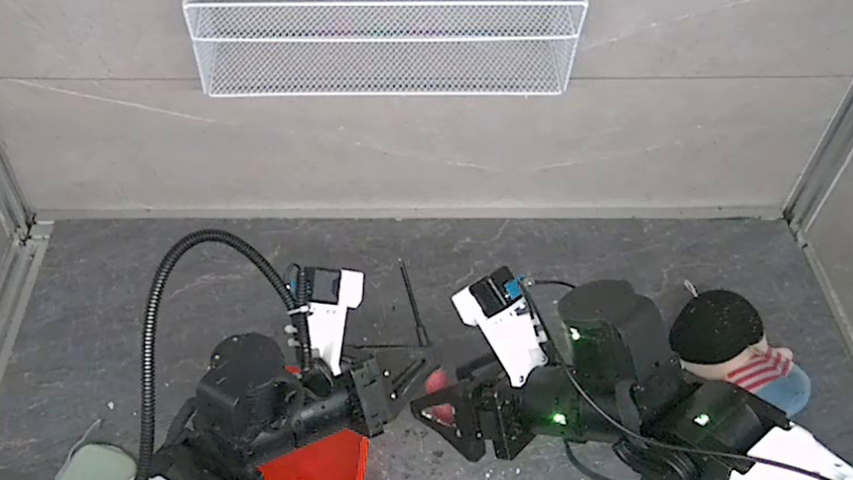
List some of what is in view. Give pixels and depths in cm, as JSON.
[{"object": "white wire mesh basket", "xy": [501, 27], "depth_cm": 90.8}]
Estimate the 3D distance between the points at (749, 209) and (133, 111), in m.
0.94
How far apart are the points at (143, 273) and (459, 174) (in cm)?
48.0
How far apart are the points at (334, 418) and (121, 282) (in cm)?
57.7
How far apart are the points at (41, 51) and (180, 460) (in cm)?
68.1
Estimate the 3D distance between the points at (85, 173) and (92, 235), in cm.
9.2
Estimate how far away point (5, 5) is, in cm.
100.6
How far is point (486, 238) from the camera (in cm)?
121.1
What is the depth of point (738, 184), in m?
1.25
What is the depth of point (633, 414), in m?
0.58
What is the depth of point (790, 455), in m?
0.53
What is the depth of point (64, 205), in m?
1.26
